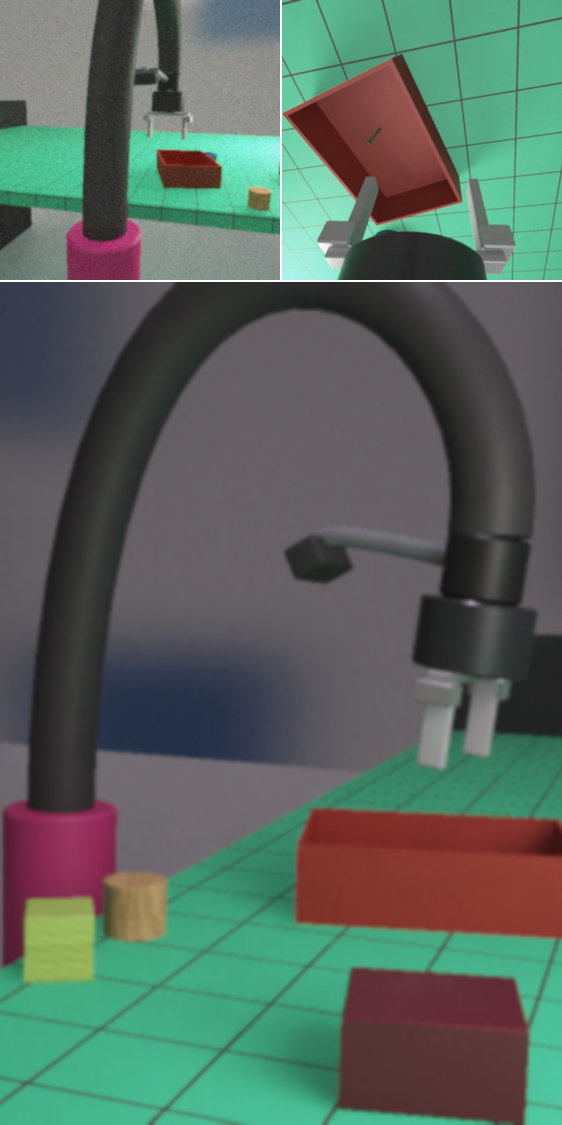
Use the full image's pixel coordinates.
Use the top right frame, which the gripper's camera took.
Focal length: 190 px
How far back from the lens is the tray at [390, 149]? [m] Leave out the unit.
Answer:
0.243
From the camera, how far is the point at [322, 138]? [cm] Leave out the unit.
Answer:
21.0
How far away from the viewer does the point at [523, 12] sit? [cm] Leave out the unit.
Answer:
16.4
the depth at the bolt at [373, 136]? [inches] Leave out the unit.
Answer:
9.1
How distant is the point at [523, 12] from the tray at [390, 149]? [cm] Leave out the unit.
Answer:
19.8
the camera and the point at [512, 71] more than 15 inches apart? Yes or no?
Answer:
no
